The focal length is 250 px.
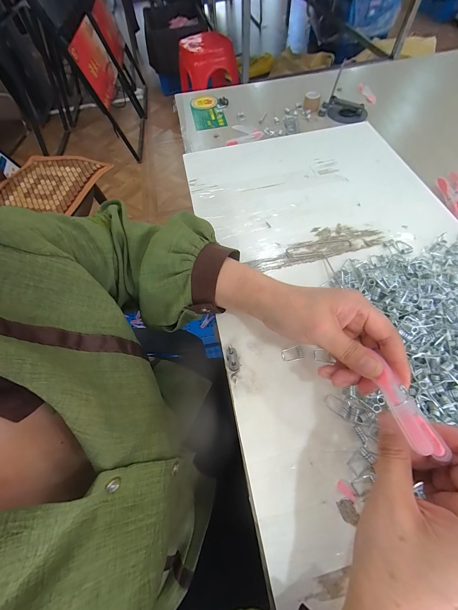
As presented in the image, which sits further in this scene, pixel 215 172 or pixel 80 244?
pixel 215 172

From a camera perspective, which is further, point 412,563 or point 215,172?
point 215,172

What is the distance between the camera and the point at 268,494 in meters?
0.22

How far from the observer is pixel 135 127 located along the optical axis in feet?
5.99

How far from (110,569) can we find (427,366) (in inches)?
12.13

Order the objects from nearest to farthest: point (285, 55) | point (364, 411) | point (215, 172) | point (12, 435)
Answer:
point (12, 435) → point (364, 411) → point (215, 172) → point (285, 55)

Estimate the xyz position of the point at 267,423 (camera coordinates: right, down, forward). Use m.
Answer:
(0.038, 0.117, 0.242)

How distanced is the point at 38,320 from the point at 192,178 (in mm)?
329

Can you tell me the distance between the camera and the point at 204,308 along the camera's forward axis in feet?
0.89

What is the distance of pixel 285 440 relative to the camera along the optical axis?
0.23m

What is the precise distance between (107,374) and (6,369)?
0.08 metres

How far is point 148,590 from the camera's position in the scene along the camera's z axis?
0.597 ft

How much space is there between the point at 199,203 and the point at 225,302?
206 millimetres

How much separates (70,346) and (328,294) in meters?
0.22

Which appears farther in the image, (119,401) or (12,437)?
(119,401)

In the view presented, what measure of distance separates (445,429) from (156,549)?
0.24m

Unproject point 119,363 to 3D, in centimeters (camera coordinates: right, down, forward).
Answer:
(-10.3, 5.6, 23.3)

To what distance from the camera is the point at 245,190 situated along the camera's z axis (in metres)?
0.40

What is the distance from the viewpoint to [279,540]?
202mm

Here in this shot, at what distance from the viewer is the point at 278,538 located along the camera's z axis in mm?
203

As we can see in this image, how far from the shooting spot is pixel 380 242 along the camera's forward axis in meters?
0.34

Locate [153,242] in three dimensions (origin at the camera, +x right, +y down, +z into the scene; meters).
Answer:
(-0.079, -0.065, 0.257)

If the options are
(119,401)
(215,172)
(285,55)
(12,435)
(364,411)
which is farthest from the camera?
(285,55)
